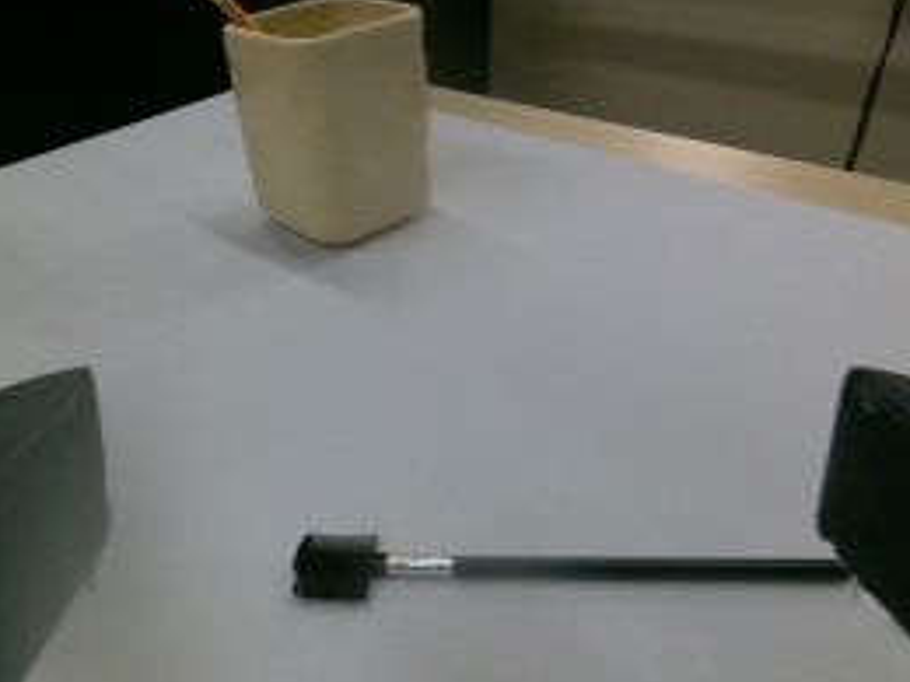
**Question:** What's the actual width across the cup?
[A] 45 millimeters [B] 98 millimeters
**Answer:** B

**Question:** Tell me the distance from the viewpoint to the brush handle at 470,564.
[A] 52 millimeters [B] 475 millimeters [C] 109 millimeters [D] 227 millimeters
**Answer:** D

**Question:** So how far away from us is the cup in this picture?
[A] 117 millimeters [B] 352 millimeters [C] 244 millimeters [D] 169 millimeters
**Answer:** B

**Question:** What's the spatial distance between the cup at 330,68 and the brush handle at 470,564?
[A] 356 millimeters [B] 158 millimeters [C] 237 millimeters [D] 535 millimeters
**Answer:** C

